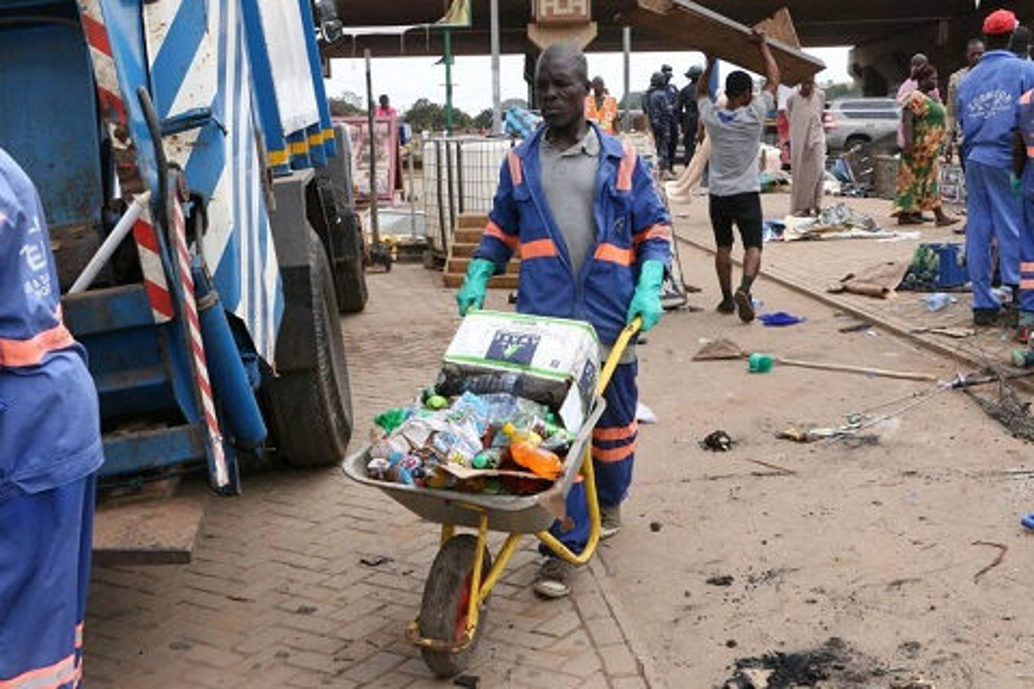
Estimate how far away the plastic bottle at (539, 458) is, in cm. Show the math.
Edge pixels: (509, 449), (562, 471)
Actual size ≈ 16.2 cm
Size in the image = √((562 − 509)² + (471 − 449)²) = 57 px
Focal length ≈ 1160 px
Distance from the camera = focal length × actual size ÷ size in the image = 1160 × 16.2 ÷ 57 = 329.7 cm
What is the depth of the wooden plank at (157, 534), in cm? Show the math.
Edge pixels: (94, 531), (200, 530)
Actual size ≈ 29.8 cm
Size in the image = √((200 − 94)² + (531 − 530)²) = 106 px
Distance from the camera = focal length × actual size ÷ size in the image = 1160 × 29.8 ÷ 106 = 326.1 cm
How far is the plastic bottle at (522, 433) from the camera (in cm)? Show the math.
Edge pixels: (501, 429), (540, 444)
Actual size ≈ 12.0 cm
Size in the image = √((540 − 501)² + (444 − 429)²) = 42 px
Distance from the camera = focal length × actual size ÷ size in the image = 1160 × 12.0 ÷ 42 = 331.4 cm
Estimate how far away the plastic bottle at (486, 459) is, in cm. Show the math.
Edge pixels: (471, 459), (501, 459)
Actual size ≈ 8.4 cm
Size in the image = 501 − 471 = 30 px
Distance from the camera = focal length × actual size ÷ size in the image = 1160 × 8.4 ÷ 30 = 324.8 cm
